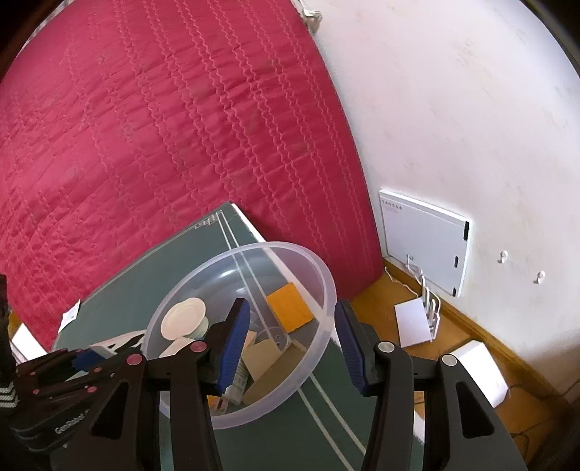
Query: Is the white panel at (423, 238) farther from the camera than the point at (427, 171), or is it the other way around?
Result: white panel at (423, 238)
Query: Figure out whether the point at (376, 143) or the point at (118, 285) is nearer the camera.
Result: point at (118, 285)
Query: What's the z-distance of the point at (387, 73) from the camera, in centimeters? Leave out the unit.
Result: 45.2
Query: How far apart, point to point, are the white panel at (423, 238) and the point at (387, 73), in centimeters? Leave out the unit.
Result: 56.7
